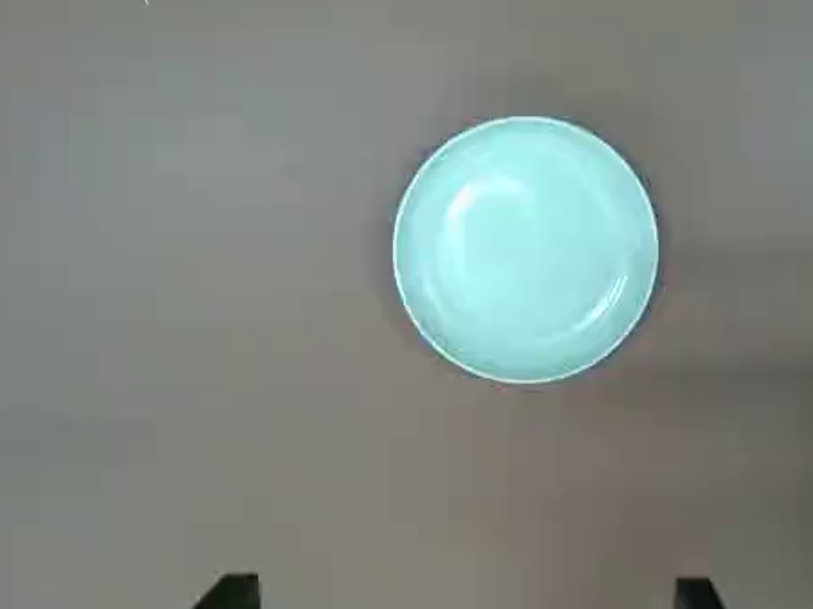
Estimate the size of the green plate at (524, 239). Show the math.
True size ≈ 20.0 cm
Edges: (525, 117), (525, 382)
Apparent size = 382 − 117 = 265 px
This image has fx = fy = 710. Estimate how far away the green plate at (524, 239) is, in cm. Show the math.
Distance from the camera = focal length × true size ÷ apparent size = 710 × 20.0 ÷ 265 = 53.6 cm
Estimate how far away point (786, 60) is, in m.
0.52
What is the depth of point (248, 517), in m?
0.61
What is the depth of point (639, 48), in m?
0.52
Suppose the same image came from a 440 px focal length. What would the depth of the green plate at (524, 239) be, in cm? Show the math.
Distance from the camera = focal length × true size ÷ apparent size = 440 × 20.0 ÷ 265 = 33.2 cm
